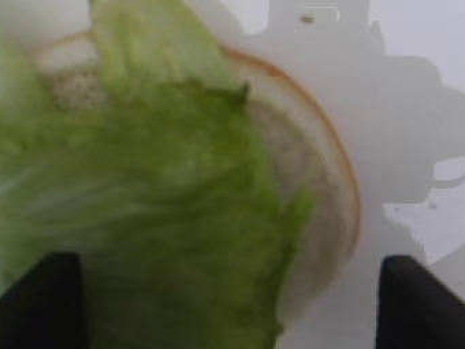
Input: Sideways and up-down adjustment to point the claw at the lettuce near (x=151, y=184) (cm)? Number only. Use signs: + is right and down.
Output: (-1.5, -1.9)
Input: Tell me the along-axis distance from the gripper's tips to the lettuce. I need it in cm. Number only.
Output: 1.1
